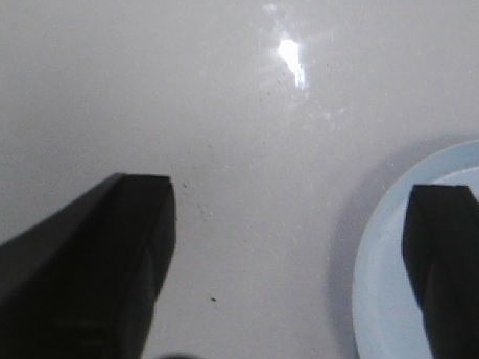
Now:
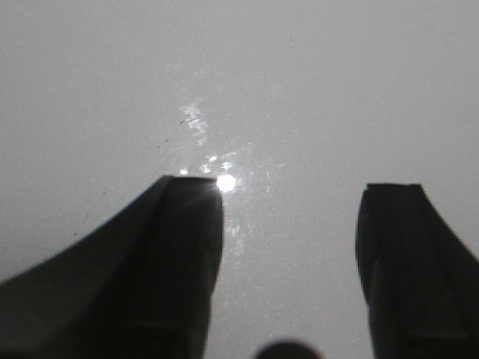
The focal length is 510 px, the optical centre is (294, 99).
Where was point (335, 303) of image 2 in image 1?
hidden
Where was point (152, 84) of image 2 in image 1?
[256, 21]
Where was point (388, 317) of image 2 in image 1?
on the gripper
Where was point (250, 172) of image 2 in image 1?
[361, 134]
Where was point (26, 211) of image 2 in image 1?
[140, 157]
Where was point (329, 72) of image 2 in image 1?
[451, 17]
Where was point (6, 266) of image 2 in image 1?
hidden
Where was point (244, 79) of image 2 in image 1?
[355, 21]
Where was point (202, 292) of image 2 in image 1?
on the gripper
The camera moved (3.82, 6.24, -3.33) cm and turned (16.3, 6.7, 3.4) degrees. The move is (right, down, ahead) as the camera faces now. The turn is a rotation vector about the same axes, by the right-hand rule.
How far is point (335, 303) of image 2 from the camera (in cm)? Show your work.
Same point in image 1: hidden, so can't triangulate
Estimated depth ≈ 28.9 cm
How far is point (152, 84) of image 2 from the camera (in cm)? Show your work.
Same point in image 1: (256, 21)
Lens distortion: small
Corrected for the turn = (256, 21) rotated by (-16.3, -6.7, -3.4) degrees = (195, 171)
Shift in y = 171 - 84 = 87 px
Pixels from centre = 171 - 99 = 72 px
Depth = (focal length * move down - pixels from centre * move ahead) / shift = (510 * 6.24 - 72 * (-3.33)) / 87 = (3182.4 - (-239.76)) / 87 = 3422.16 / 87 = 39.3 cm
